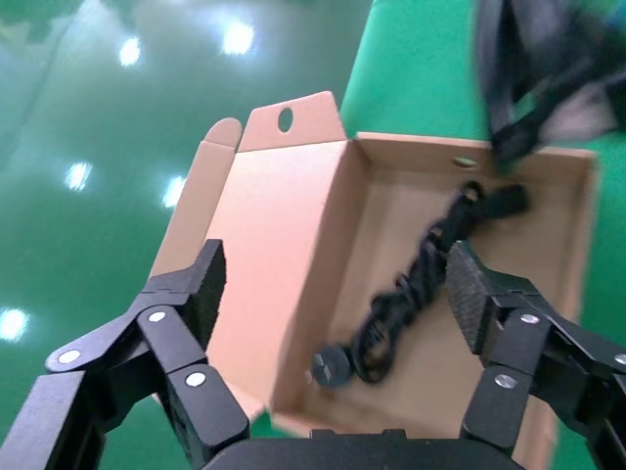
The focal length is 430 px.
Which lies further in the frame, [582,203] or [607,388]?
[582,203]

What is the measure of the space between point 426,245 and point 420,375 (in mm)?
102

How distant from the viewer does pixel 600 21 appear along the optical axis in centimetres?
18.6

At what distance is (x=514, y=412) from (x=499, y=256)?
0.271 m

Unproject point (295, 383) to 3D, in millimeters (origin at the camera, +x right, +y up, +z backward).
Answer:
(-14, -124, -353)

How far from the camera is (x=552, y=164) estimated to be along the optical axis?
0.995 feet

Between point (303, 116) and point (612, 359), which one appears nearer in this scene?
point (612, 359)

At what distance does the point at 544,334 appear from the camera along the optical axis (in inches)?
4.11

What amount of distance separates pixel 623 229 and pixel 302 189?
251 mm

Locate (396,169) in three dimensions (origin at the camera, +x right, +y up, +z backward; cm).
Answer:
(7.5, 5.9, -38.6)

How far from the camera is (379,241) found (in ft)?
1.234

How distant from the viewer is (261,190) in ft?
1.378

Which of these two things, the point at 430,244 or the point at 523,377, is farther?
the point at 430,244

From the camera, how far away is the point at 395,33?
1.416ft

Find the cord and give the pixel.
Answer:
[414, 284]

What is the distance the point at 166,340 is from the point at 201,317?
2.6cm

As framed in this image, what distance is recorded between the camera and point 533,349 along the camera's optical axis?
0.099 metres

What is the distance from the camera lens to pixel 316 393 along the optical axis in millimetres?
359
